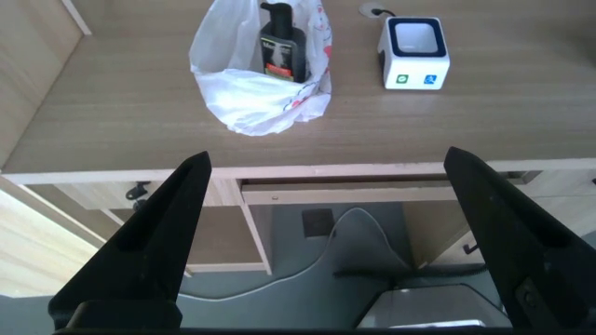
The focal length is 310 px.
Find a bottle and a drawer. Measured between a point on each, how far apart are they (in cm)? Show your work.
Bottle: pixel (282, 37), depth ~ 43.1 cm
Drawer: pixel (98, 195), depth ~ 51.2 cm
Gap in the image plane ~ 38.3 cm
Depth gap = 51.2 - 43.1 = 8.1 cm
Straight-line distance = sqrt(gap in the image plane**2 + depth gap**2) = sqrt(38.3**2 + 8.1**2) = 39.1 cm
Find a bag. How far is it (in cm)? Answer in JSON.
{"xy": [255, 101], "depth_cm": 42.4}
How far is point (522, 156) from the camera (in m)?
0.439
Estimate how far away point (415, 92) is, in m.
0.514
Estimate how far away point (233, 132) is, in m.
0.466
